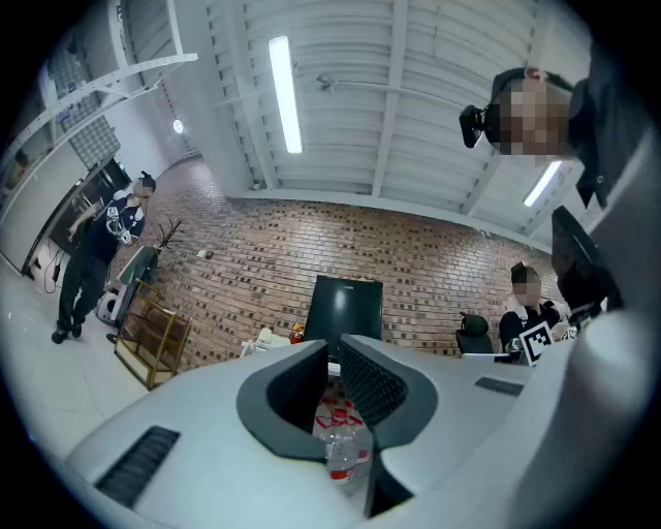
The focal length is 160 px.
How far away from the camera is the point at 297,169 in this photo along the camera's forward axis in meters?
2.06

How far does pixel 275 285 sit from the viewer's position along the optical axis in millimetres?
1355

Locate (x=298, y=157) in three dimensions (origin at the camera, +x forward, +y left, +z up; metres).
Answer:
(1.893, 0.468, 1.459)

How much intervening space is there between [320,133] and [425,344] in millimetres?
2475

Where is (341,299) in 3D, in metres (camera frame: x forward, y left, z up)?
(0.883, -0.049, -0.209)

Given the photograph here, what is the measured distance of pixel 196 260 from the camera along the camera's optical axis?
4.886ft

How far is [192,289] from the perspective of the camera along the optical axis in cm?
130.1

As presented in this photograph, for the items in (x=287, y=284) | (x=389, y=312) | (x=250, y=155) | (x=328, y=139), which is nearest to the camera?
(x=389, y=312)

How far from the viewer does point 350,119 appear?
139.7cm

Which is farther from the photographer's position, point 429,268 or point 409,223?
point 409,223

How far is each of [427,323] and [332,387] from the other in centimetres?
91.2

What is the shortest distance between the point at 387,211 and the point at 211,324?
7.511ft

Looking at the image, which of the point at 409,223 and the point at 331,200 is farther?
the point at 331,200

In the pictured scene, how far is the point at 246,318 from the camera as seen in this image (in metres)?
1.19

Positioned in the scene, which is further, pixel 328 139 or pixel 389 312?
pixel 328 139

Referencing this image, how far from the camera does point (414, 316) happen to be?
47.25 inches

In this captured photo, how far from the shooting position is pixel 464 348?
0.73 meters

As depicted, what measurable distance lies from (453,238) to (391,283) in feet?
3.77

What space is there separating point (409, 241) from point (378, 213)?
52.5cm

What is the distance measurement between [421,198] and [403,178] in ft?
1.56

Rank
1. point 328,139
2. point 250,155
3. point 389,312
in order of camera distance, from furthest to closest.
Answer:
point 250,155
point 328,139
point 389,312

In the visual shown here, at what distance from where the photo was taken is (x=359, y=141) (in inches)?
63.18

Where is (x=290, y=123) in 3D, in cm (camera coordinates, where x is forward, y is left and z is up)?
(119.9, 41.2, 136.8)
